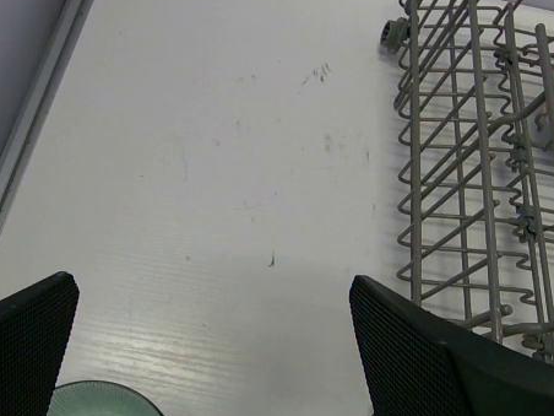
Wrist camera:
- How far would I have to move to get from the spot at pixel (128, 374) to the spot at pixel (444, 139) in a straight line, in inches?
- roughly 14.4 inches
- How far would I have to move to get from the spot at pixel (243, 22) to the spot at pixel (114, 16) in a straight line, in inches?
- roughly 5.3 inches
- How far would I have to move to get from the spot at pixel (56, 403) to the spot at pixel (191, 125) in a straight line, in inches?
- roughly 10.4 inches
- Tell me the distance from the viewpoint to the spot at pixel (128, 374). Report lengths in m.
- roughly 0.336 metres
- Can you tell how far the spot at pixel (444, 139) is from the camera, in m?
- roughly 0.492 metres
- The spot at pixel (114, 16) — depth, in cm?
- roughly 48.8 centimetres
